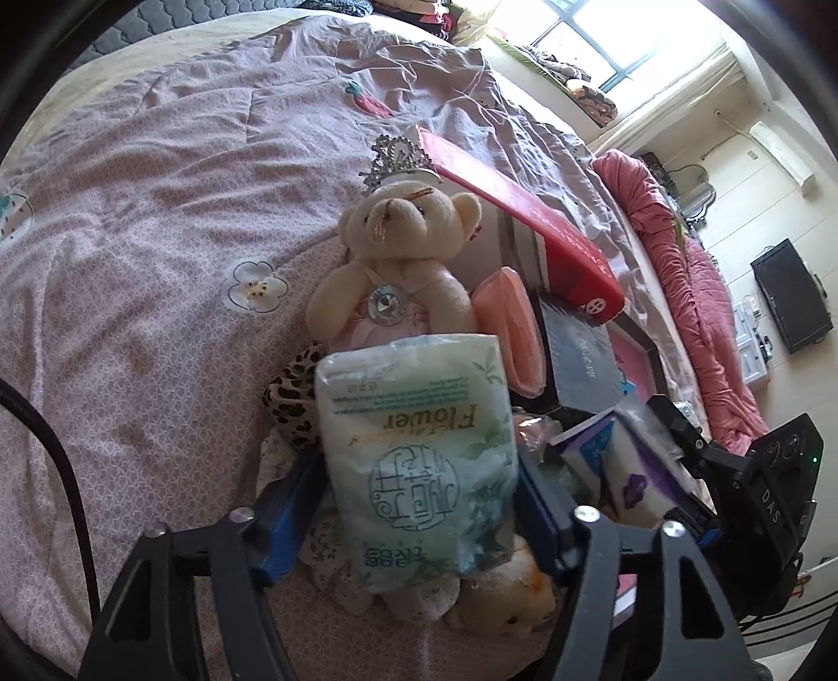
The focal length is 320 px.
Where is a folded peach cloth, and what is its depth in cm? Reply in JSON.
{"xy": [511, 330], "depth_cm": 10.5}
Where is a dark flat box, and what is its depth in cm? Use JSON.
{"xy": [576, 357], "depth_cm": 16.5}
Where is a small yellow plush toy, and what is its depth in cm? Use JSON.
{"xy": [503, 597], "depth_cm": 11.7}
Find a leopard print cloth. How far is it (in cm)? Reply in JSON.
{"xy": [291, 388], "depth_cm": 12.4}
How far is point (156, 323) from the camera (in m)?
0.10
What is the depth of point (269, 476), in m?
0.11
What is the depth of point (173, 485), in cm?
9.1
